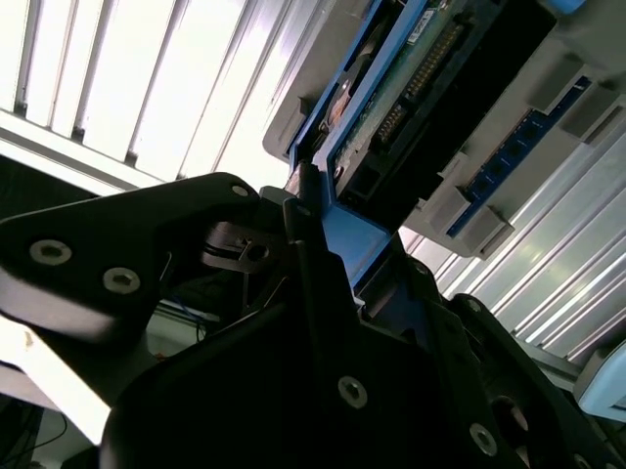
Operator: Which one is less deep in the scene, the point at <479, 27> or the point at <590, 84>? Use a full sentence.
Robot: Between the point at <479, 27> and the point at <590, 84>, the one closer to the camera is the point at <479, 27>.
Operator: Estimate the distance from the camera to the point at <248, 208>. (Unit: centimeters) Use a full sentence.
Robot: Measured from the camera, the point at <248, 208> is 10.8 cm away.
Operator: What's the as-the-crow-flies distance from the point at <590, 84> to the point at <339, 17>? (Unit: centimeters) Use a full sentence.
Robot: The distance from the point at <590, 84> to the point at <339, 17> is 16.3 cm.
